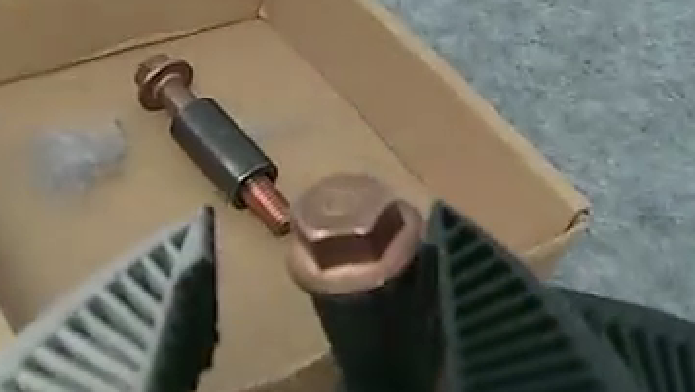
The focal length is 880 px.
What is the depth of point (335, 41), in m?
0.290
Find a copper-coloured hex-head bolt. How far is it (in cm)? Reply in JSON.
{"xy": [162, 78], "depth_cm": 26.7}
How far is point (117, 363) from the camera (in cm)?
9.3
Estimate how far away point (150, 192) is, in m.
0.253
